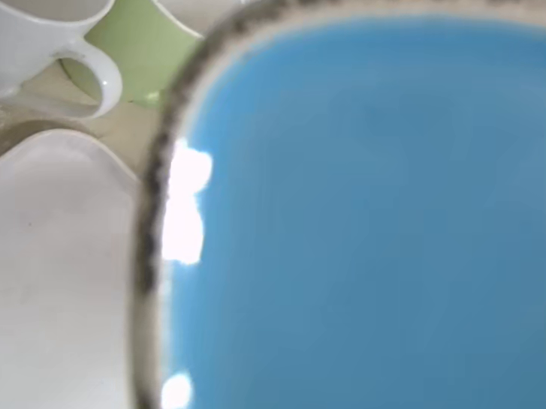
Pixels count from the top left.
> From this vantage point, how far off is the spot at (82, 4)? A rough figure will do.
287 millimetres
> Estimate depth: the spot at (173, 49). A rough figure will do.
314 millimetres
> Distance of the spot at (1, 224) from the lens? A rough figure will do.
311 millimetres
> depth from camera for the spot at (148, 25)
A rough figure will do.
302 millimetres
